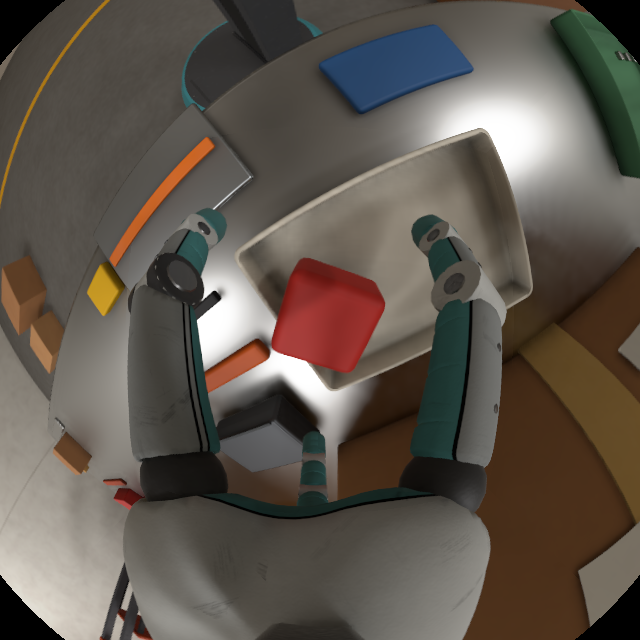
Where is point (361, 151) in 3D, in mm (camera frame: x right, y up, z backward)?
(38, 156, -189)

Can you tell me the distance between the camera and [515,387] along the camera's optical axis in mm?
243

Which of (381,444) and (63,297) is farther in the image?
(63,297)

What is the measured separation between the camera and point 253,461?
0.330 metres

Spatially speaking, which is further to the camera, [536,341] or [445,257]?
[536,341]

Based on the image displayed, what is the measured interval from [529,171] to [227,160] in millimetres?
328

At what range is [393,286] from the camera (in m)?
0.244

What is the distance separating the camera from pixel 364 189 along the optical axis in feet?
0.664

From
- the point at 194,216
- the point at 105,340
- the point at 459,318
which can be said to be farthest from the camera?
the point at 105,340

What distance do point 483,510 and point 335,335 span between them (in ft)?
0.793

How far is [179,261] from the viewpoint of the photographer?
60mm

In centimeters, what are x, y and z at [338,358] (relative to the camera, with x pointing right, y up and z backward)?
(1.4, -2.9, -18.3)

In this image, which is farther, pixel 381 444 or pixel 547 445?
pixel 381 444

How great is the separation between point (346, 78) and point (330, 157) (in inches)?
3.28

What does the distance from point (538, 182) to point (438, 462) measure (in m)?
0.330

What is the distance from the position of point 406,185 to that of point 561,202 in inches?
8.97

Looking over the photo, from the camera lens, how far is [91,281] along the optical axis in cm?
25.8

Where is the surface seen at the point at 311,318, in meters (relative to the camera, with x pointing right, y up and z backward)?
(-0.006, 0.001, -0.169)

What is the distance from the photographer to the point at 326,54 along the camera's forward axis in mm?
139

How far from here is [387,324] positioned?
0.264 m

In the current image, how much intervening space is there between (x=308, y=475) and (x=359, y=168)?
253mm

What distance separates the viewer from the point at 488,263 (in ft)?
0.735

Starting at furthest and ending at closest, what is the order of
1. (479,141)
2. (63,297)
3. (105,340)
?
(63,297), (105,340), (479,141)
